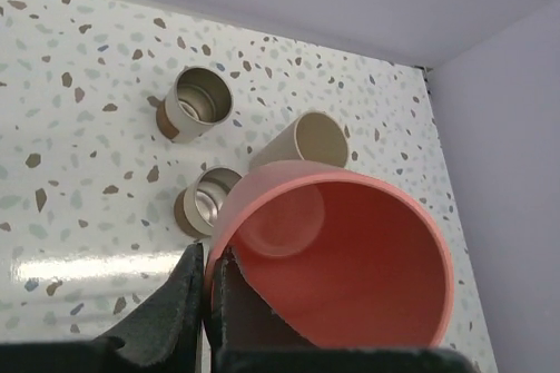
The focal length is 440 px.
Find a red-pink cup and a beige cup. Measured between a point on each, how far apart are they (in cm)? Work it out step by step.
Red-pink cup: pixel (339, 249), depth ≈ 18.8 cm
Beige cup: pixel (198, 102), depth ≈ 58.5 cm
Gap across the image ≈ 16.4 cm
Depth gap = 58.5 - 18.8 = 39.7 cm
Total distance = √(gap across the image² + depth gap²) = √(16.4² + 39.7²) = 43.0 cm
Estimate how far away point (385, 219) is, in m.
0.156
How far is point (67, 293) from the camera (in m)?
0.462
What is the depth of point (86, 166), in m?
0.512
